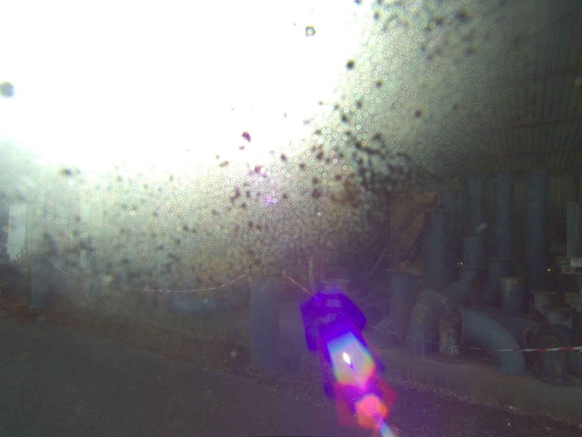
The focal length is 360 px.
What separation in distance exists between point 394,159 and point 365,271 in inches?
187

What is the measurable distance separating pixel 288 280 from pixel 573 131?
32.4ft

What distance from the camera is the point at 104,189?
35.7 feet

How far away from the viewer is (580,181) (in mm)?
14274

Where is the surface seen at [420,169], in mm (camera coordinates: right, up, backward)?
(5776, 2090, -16069)

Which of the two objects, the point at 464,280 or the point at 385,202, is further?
the point at 385,202

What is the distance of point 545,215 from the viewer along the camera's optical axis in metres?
5.97

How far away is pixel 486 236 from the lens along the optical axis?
21.6ft

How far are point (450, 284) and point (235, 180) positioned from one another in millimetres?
15580

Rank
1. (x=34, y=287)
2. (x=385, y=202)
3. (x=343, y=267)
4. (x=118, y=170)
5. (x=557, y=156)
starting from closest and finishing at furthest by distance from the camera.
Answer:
(x=34, y=287) < (x=343, y=267) < (x=557, y=156) < (x=385, y=202) < (x=118, y=170)

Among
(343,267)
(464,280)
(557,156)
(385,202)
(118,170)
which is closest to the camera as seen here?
(464,280)

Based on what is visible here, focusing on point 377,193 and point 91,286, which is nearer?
point 91,286

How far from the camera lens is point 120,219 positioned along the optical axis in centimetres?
1112

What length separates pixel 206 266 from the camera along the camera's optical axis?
7.35 m

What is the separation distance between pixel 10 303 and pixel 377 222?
15538mm

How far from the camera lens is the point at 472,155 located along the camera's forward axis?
1378 cm

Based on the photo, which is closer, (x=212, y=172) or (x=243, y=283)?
(x=243, y=283)

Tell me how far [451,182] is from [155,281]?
14562 millimetres

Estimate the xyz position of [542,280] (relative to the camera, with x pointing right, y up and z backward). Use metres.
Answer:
(4.17, -0.98, -5.95)

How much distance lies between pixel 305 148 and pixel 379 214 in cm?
652

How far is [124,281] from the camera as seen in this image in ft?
26.6

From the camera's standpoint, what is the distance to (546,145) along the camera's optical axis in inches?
487

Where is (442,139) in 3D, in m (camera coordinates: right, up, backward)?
(4.54, 2.27, -10.81)
